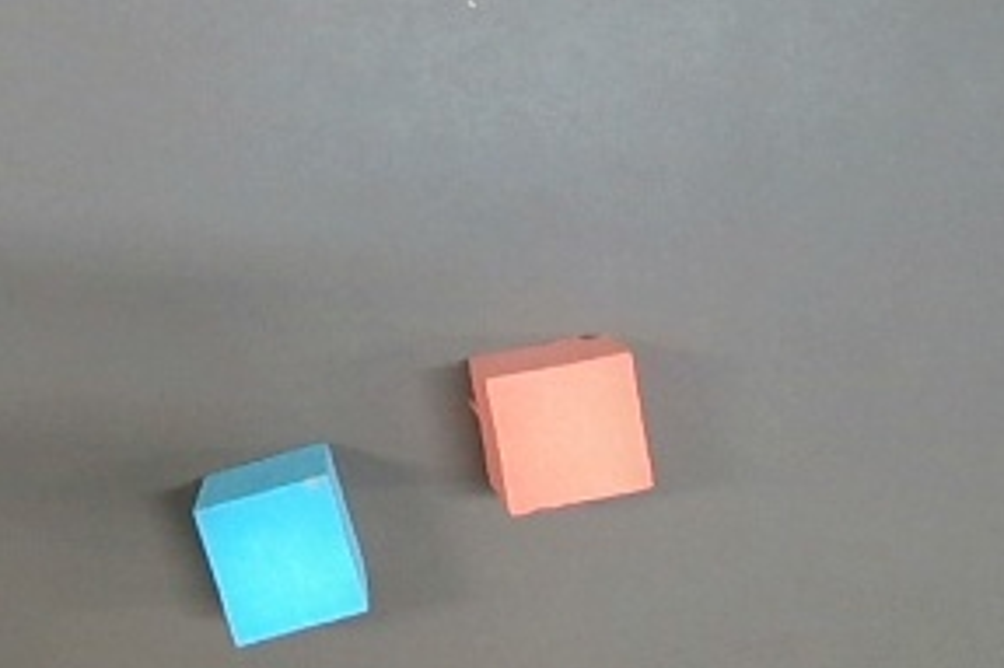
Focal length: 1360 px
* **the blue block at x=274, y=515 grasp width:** 0.060 m.
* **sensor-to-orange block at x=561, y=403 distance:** 0.557 m.
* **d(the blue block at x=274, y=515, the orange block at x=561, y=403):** 0.127 m.
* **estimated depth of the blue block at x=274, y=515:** 0.561 m.
